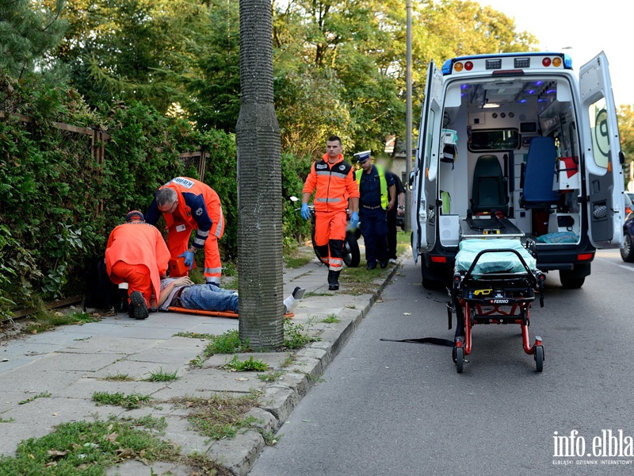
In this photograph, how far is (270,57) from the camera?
5.85m

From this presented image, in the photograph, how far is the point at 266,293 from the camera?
19.1ft

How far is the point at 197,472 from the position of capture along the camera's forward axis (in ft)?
11.1

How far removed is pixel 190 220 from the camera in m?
8.54

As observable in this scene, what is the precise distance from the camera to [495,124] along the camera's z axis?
1150 centimetres

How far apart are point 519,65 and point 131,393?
6.45 m

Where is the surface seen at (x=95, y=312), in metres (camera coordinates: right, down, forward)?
(-2.29, 0.78, 7.54)

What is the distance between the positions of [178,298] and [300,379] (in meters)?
3.19

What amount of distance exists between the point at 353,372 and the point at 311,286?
4491mm

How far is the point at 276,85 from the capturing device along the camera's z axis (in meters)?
18.9

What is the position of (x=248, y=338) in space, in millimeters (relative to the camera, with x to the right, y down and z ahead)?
(-553, 809, 5871)

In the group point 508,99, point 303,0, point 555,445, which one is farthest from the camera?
point 303,0

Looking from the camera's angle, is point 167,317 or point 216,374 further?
point 167,317

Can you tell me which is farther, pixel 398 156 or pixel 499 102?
pixel 398 156

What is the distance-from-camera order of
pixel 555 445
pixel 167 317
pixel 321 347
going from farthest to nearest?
pixel 167 317 > pixel 321 347 > pixel 555 445

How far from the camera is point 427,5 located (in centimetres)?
3737

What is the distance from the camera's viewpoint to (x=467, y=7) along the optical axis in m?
49.3

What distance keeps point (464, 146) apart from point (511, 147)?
851 mm

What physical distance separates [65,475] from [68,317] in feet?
13.4

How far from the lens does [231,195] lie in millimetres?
12439

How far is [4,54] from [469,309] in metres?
11.7

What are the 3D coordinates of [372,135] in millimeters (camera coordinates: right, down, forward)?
(2508, -4673, 33109)

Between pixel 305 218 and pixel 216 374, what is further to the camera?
pixel 305 218
